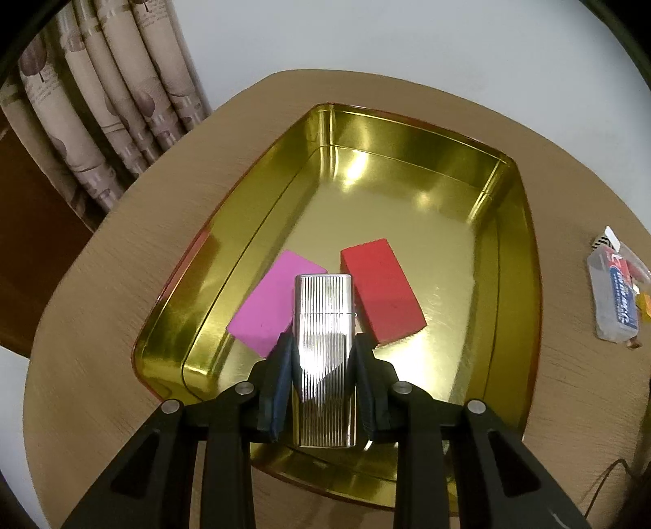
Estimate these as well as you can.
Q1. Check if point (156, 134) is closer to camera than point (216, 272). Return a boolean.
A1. False

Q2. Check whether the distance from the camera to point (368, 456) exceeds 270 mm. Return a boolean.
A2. False

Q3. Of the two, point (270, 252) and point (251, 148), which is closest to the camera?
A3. Going with point (270, 252).

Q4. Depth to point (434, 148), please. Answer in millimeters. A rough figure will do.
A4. Point (434, 148) sits about 177 mm away.

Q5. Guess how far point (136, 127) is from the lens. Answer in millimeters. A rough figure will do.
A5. The camera is 418 mm from point (136, 127).

